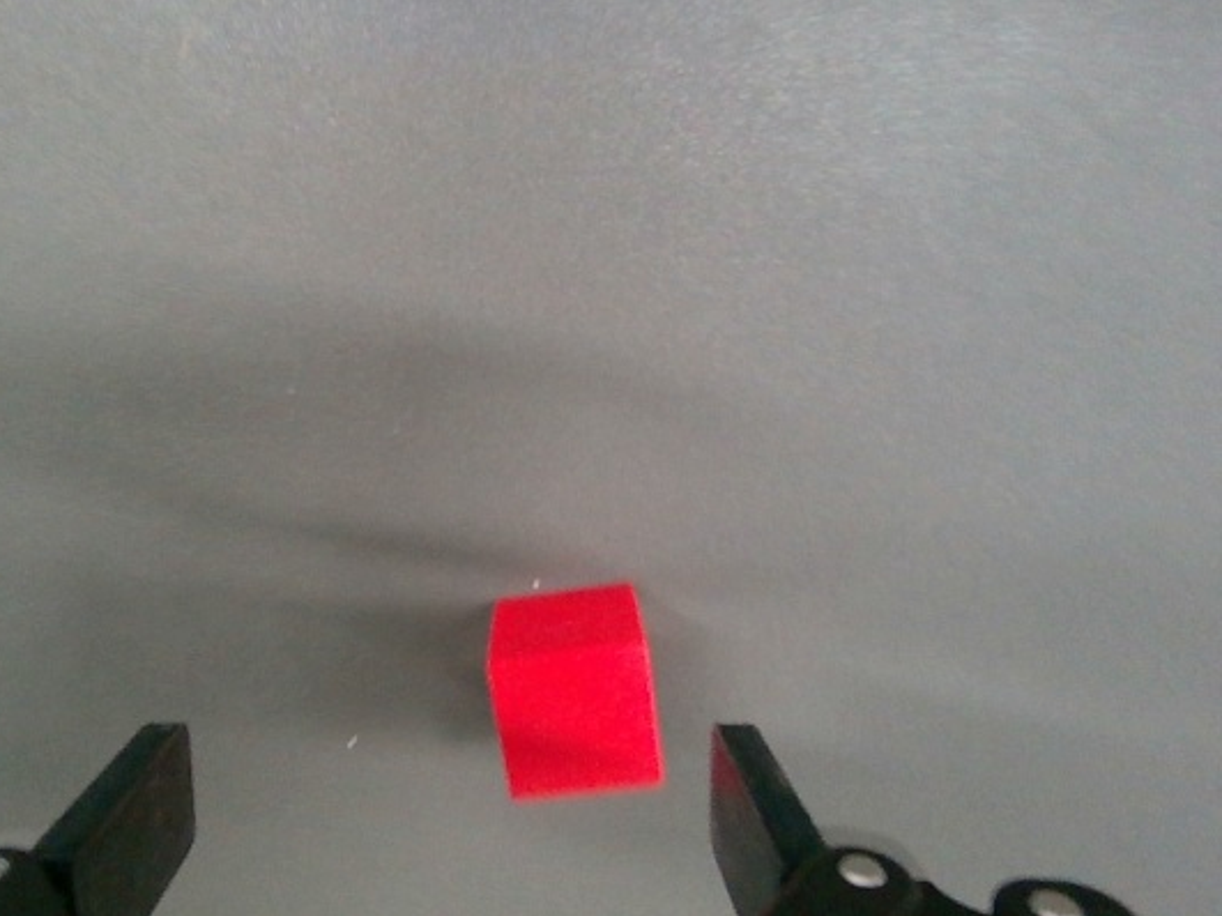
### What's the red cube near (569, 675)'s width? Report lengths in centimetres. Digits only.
3

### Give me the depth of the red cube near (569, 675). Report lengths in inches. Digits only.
7

